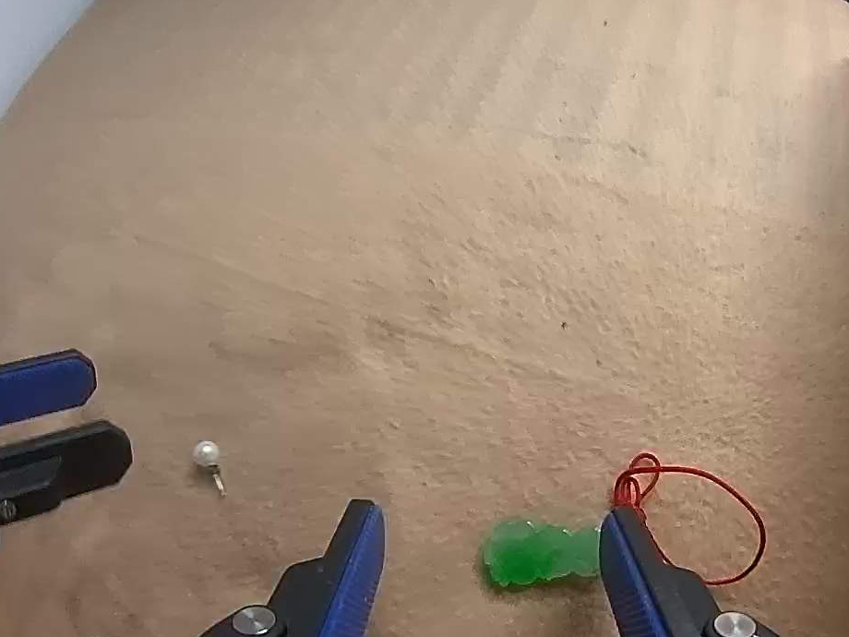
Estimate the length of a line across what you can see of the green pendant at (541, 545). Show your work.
True size ≈ 1.5 cm
Edges: (541, 523), (541, 582)
Apparent size = 582 - 523 = 59 px
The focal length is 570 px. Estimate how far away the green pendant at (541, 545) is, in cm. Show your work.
Distance from the camera = focal length × true size / apparent size = 570 × 1.5 / 59 = 14.5 cm
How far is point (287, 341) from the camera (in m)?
0.17
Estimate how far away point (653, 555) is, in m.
0.10
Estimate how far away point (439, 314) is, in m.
0.17
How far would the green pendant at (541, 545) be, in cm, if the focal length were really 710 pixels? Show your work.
Distance from the camera = focal length × true size / apparent size = 710 × 1.5 / 59 = 18.1 cm
